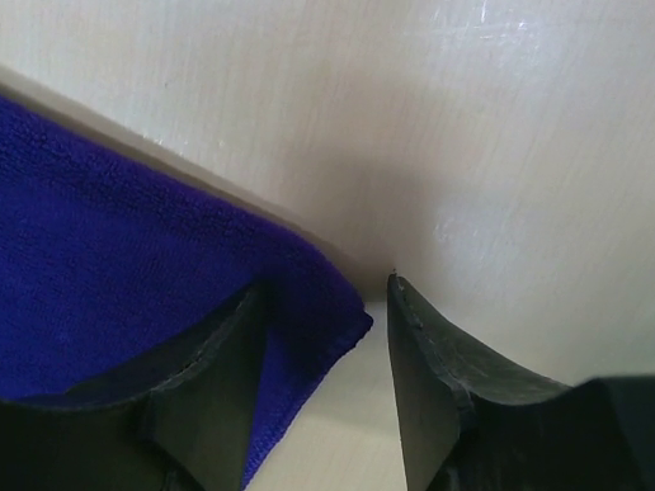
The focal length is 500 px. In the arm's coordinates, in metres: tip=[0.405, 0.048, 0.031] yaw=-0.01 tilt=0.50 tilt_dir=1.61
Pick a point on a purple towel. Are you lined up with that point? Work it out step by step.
Purple towel: pixel (78, 255)
Spot straight below the gripper: (327, 283)
Offset right in the picture ≈ -0.075 m
Offset up in the picture ≈ 0.010 m
Picture right, in the arm's axes = (cos(yaw), sin(yaw)) = (cos(-0.01), sin(-0.01)) = (1.000, -0.010)
Picture up, in the arm's axes = (-sin(yaw), cos(yaw)) = (0.010, 1.000)
Move = offset right × picture right + offset up × picture up = -0.075 × (1.000, -0.010) + 0.010 × (0.010, 1.000) = (-0.075, 0.011) m
New position = tip + move = (0.405, 0.048) + (-0.075, 0.011) = (0.330, 0.059) m
Length of the move = √((-0.075)² + 0.011²) = 0.076 m
Lined up (within 0.02 m)? 0.076 ≥ 0.02, so no
